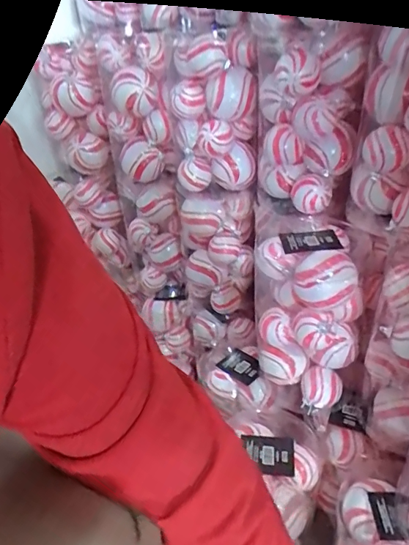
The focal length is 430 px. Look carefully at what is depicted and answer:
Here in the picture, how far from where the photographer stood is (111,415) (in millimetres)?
228

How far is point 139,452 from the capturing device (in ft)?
0.77

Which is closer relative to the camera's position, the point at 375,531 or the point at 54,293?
the point at 54,293

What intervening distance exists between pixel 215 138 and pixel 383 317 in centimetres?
30.5

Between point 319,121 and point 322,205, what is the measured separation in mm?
101

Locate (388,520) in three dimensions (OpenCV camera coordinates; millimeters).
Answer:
(184, 248, 432)

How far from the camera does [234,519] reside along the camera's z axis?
272mm

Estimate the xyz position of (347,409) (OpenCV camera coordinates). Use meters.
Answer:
(0.180, 0.173, 0.546)

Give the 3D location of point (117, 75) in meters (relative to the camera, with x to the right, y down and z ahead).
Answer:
(-0.125, -0.284, 0.620)

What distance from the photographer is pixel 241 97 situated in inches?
22.43

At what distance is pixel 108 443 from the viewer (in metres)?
0.23

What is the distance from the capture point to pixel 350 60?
19.26 inches

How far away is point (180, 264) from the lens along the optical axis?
0.76 metres

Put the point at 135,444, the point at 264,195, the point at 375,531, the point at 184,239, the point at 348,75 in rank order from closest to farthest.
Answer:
the point at 135,444 < the point at 375,531 < the point at 348,75 < the point at 264,195 < the point at 184,239

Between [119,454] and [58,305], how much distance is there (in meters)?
0.09

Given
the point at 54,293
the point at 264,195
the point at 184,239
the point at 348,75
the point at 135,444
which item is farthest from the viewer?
the point at 184,239

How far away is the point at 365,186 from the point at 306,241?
0.10 meters

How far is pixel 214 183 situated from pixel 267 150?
11.8 centimetres

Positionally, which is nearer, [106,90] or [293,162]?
[293,162]

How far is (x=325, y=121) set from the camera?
1.686 ft

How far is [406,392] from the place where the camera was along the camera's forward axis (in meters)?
0.47

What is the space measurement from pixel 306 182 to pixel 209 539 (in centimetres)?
40.9

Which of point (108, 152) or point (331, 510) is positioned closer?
point (331, 510)
